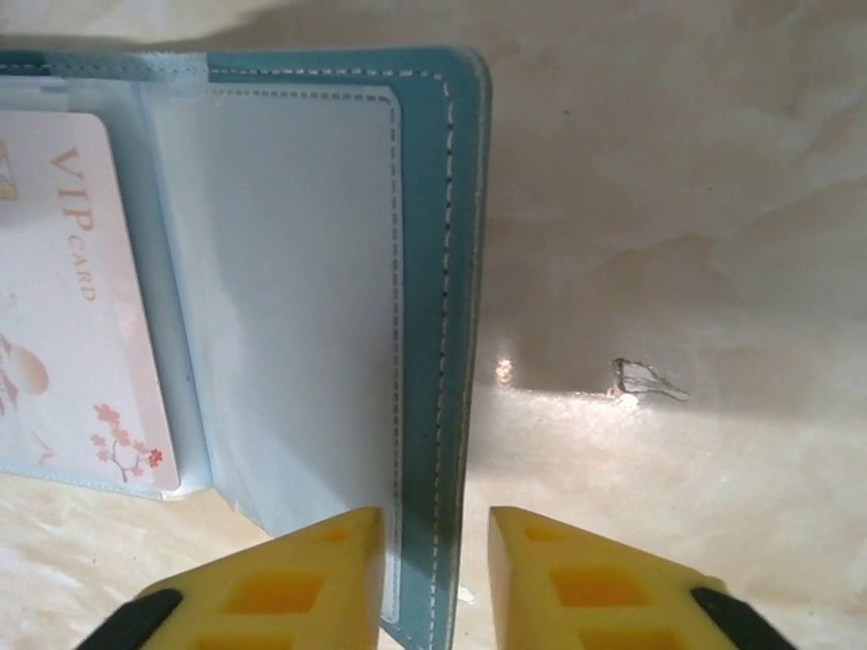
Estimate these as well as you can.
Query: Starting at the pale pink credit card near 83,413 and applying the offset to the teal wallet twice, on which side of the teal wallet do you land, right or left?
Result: Right.
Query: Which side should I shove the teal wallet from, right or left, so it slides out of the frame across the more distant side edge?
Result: Left.
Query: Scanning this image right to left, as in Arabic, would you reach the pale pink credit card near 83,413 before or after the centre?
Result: After.
